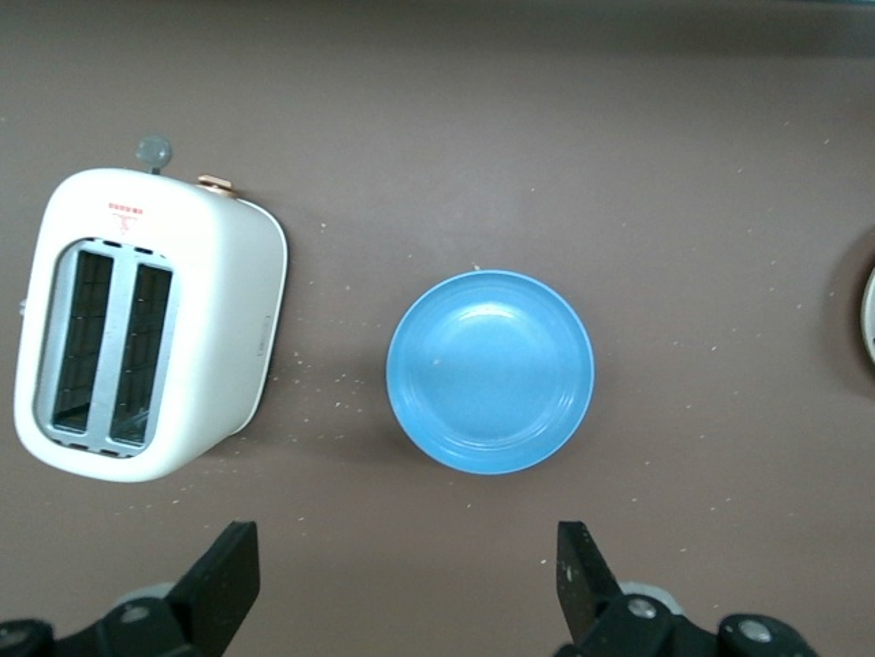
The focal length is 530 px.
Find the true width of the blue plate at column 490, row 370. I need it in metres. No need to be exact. 0.20 m
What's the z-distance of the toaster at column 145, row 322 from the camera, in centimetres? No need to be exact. 38 cm
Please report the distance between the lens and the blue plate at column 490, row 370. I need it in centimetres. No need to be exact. 52 cm
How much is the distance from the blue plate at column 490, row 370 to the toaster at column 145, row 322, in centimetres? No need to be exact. 30 cm
